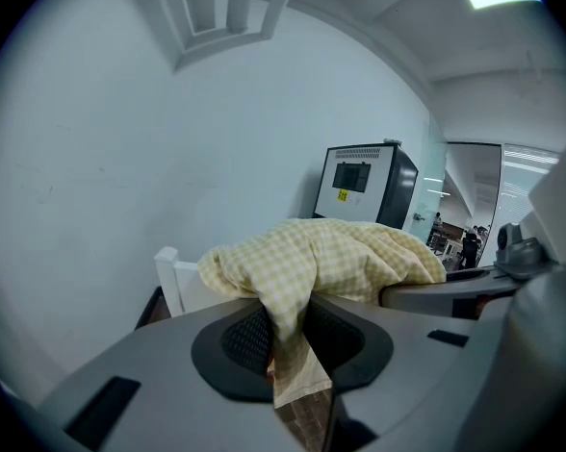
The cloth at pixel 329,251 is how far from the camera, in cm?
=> 10.1cm
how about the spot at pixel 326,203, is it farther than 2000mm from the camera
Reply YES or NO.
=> NO
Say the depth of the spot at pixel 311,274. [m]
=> 0.095m
